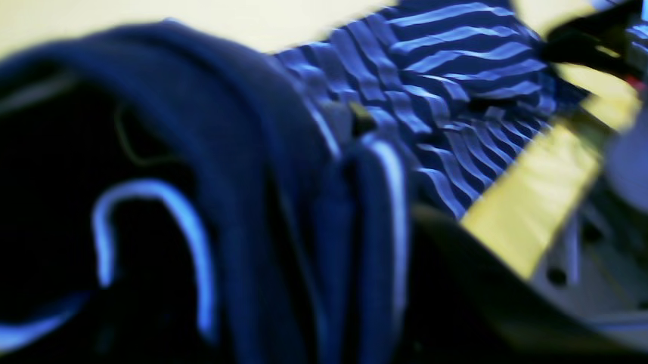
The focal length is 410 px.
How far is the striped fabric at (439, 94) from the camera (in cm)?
36.4
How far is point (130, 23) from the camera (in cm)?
24.9
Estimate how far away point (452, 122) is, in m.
0.346
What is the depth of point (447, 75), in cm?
36.3
